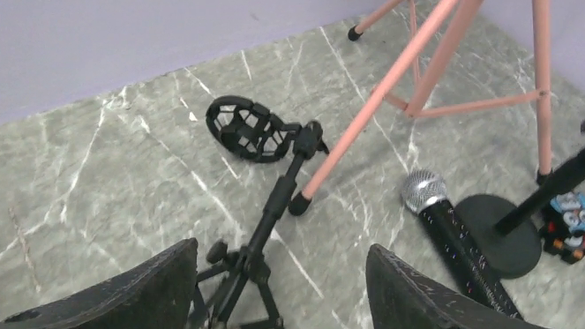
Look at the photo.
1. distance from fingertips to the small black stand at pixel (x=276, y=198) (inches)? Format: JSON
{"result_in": 7.9}
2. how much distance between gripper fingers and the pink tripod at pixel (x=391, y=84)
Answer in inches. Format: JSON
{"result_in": 10.5}
